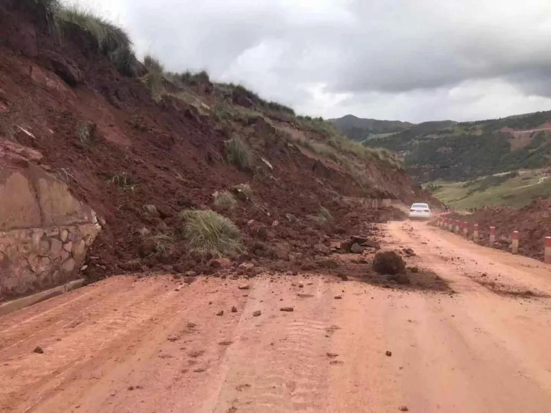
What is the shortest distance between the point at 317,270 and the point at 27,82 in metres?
8.26

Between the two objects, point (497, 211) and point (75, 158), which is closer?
point (75, 158)

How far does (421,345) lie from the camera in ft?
18.9

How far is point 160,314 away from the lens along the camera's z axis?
22.2 ft

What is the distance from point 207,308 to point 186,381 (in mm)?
2463

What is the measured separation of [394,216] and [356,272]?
88.7 feet

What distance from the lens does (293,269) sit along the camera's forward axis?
10.0 m

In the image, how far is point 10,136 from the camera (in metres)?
8.78

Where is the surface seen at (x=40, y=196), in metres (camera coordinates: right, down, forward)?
(-3.47, -0.15, 7.76)

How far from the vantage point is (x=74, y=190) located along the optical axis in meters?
8.98

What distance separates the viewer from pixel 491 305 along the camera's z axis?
7699 mm

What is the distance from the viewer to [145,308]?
23.0 feet

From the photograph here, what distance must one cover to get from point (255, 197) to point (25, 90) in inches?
305

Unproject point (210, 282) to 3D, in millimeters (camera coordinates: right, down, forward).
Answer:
(-1082, 1269, 8727)

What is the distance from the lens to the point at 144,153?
14.5 m

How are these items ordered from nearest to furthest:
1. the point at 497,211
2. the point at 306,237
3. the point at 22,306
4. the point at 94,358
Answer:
the point at 94,358, the point at 22,306, the point at 306,237, the point at 497,211

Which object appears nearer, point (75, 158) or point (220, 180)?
point (75, 158)

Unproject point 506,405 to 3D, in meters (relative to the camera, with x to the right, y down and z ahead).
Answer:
(1.88, 1.62, 4.26)

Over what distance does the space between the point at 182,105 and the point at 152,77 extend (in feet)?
5.02

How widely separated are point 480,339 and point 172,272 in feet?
17.5

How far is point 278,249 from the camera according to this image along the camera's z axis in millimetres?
11578

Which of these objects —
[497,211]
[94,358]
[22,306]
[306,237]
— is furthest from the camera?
[497,211]
